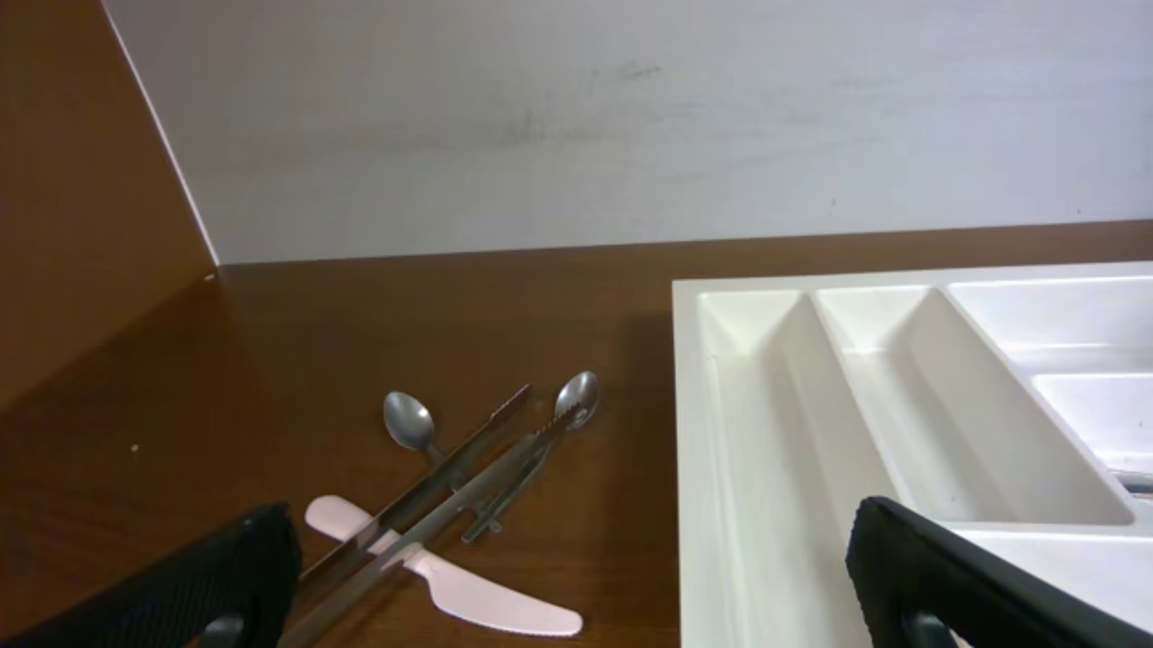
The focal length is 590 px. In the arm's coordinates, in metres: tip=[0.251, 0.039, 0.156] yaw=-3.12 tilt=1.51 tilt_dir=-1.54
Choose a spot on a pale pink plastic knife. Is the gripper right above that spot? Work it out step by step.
Pale pink plastic knife: at (471, 596)
Where the gripper would land: below the picture
Offset right in the picture ≈ -0.067 m
Offset up in the picture ≈ 0.108 m
Picture right, in the arm's axes = (cos(yaw), sin(yaw)) = (cos(-3.12), sin(-3.12)) = (-1.000, -0.022)
Picture up, in the arm's axes = (-sin(yaw), cos(yaw)) = (0.022, -1.000)
Move = offset right × picture right + offset up × picture up = -0.067 × (-1.000, -0.022) + 0.108 × (0.022, -1.000) = (0.069, -0.107) m
New position = tip + move = (0.251, 0.039) + (0.069, -0.107) = (0.320, -0.068) m
Length of the move = √(0.069² + (-0.107)²) = 0.127 m
Lined up (within 0.02 m)? 0.127 ≥ 0.02, so no
